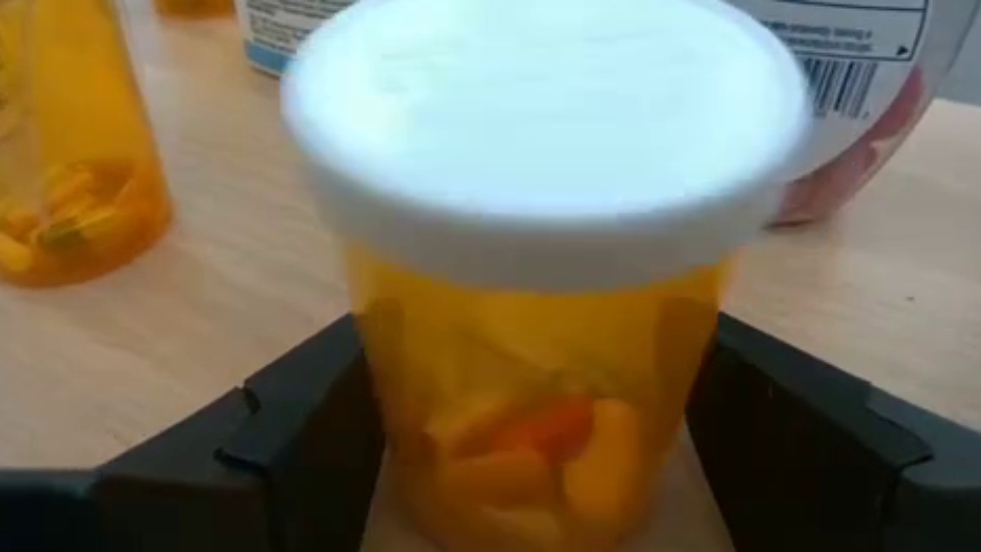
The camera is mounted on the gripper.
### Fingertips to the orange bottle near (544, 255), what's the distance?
61 millimetres.

